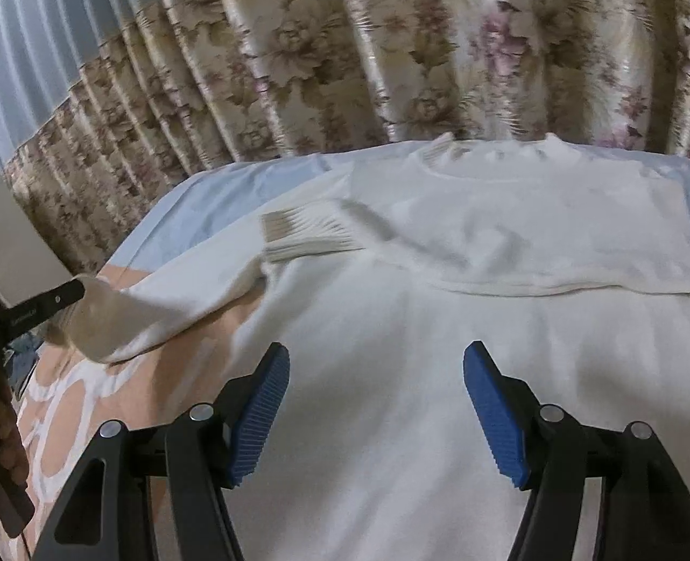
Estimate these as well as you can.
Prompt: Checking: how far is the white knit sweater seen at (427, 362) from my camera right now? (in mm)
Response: 190

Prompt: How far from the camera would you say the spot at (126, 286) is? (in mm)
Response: 367

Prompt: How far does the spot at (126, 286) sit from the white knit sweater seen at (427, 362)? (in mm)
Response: 380

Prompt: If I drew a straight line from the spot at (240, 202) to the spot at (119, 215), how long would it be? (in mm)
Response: 1178

